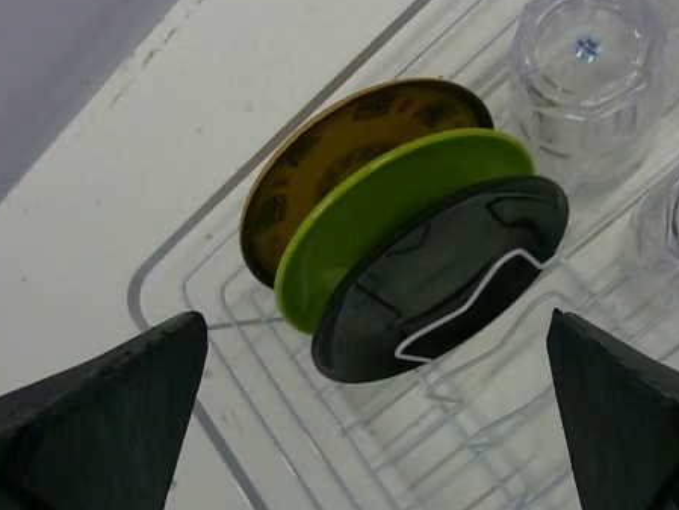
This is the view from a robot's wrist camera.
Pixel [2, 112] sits 0.51 m from the camera.
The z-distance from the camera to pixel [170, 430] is 0.13 m.
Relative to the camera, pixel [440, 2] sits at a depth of 0.39 m.
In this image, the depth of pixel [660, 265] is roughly 0.25 m.
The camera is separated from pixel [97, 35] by 0.50 m.
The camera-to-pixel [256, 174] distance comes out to 0.44 m.
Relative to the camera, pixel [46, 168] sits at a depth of 0.52 m.
